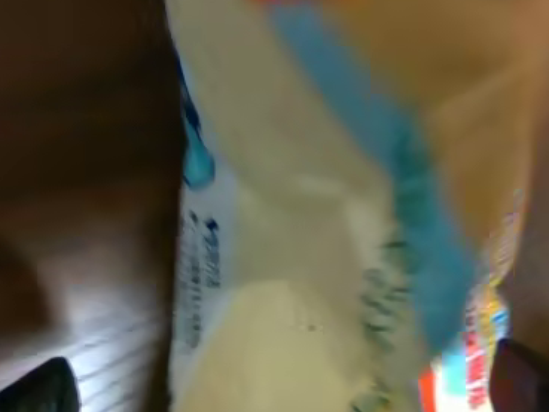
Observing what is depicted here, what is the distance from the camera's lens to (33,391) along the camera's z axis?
81mm

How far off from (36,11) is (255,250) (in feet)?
0.209

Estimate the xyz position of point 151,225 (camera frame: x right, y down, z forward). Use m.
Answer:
(-0.029, 0.005, 0.111)

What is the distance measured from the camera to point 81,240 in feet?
0.346

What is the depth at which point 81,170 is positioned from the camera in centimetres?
10.3

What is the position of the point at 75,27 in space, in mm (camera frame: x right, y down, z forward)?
(-40, -36, 98)

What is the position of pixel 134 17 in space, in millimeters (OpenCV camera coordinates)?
(-30, -40, 102)

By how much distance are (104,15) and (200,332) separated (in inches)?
2.71

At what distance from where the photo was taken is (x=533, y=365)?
3.18 inches

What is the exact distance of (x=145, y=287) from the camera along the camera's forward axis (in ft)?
0.372

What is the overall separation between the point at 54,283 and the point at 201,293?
0.033 meters

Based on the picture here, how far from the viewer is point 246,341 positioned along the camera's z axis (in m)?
0.094

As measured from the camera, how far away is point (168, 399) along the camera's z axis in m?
0.121

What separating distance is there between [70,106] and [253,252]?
0.161 ft

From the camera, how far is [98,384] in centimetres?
11.3

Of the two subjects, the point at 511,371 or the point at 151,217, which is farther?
the point at 151,217

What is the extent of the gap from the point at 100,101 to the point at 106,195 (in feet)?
0.066

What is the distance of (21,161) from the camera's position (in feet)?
0.321
